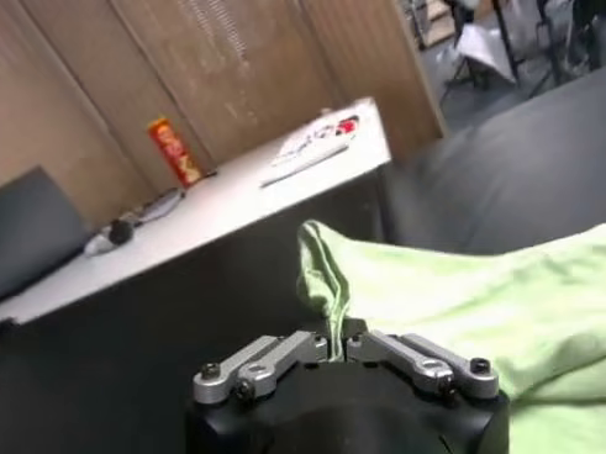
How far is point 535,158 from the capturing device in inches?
16.33

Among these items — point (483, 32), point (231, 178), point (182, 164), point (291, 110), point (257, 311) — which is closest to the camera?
point (257, 311)

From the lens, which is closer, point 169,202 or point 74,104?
point 169,202

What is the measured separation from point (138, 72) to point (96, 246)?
58.6 cm

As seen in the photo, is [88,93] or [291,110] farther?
[88,93]

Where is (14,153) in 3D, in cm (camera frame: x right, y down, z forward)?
(-108.5, -27.5, 154.8)

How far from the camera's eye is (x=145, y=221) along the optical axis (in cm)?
112.2

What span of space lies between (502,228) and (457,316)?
11.7 centimetres

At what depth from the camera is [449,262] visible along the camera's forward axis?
32.0 cm

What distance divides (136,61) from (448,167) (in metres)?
1.135

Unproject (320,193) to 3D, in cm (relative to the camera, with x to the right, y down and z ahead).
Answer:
(2.8, -5.3, 64.3)

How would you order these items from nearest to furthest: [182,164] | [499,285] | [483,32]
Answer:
[499,285]
[182,164]
[483,32]

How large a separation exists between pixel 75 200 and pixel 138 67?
66.8 cm

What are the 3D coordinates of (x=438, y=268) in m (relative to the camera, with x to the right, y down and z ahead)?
(0.108, 0.033, 0.319)

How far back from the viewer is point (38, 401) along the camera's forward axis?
52.8cm

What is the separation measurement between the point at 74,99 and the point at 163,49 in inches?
20.94

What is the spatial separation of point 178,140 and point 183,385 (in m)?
0.949

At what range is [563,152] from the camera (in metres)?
0.398

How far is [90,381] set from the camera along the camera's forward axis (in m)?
0.503

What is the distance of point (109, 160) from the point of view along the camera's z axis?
1.626 meters

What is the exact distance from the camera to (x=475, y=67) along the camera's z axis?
3.137m

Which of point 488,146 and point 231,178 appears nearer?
point 488,146

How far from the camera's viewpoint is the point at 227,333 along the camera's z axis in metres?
0.435
